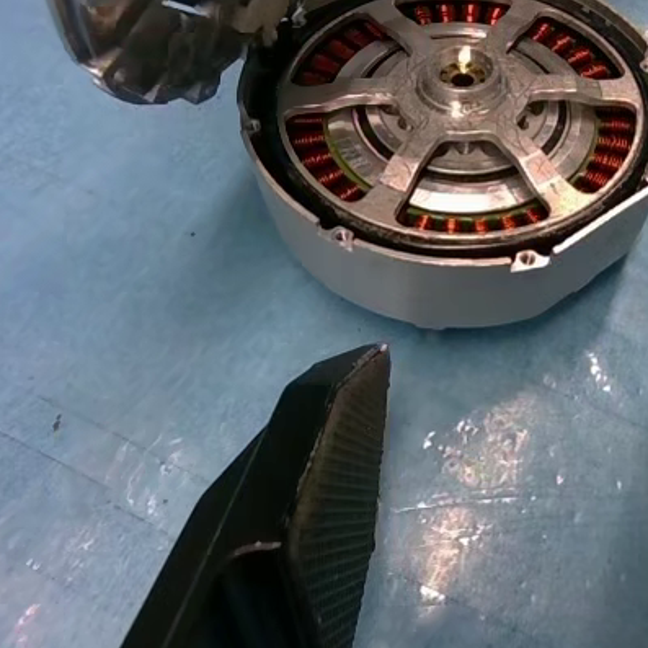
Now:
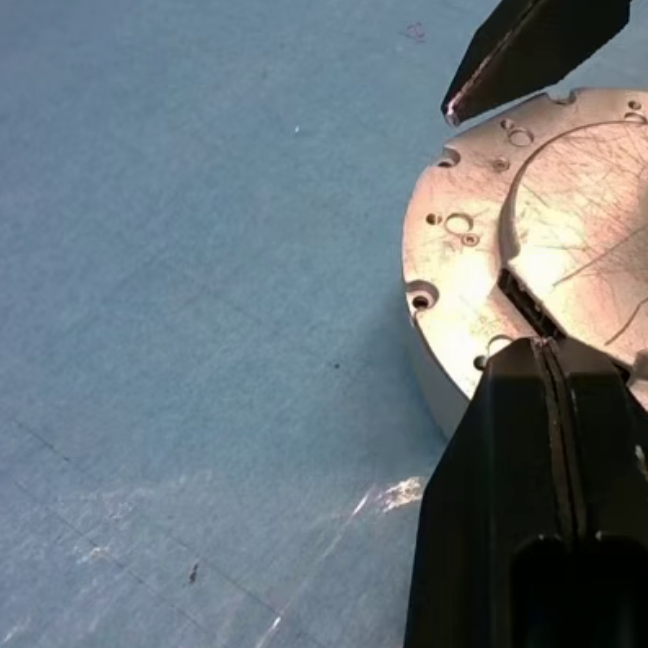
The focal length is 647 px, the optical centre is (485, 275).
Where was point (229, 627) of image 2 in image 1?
[94, 463]
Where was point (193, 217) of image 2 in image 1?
[40, 113]
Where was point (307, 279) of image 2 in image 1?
[161, 160]
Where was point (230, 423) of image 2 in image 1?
[88, 292]
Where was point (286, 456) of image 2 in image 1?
[144, 315]
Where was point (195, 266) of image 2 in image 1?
[44, 157]
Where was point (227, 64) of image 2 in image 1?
out of view
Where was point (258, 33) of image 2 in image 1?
out of view
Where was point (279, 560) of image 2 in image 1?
[141, 404]
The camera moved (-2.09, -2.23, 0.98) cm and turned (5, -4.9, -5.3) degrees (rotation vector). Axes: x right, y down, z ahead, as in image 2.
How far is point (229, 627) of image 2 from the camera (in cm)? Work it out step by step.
Same point in image 1: (94, 463)
Lens distortion: small
With the camera's turn undone = (94, 463) rotated by (-5, 4.9, 5.3) degrees = (139, 481)
Parallax in y = 481 - 627 = -146 px
Pixels from centre = 481 - 275 = 206 px
Depth = (focal length · move down - pixels from centre · move ahead) / parallax = (647 · (-2.23) - 206 · 0.98) / (-146) = (-1442.81 - 201.88) / (-146) = -1644.69 / (-146) = 11.3 cm
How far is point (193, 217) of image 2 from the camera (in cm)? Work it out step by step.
Same point in image 1: (40, 113)
Lens distortion: too large to triangulate
Depth ≈ 16.7 cm
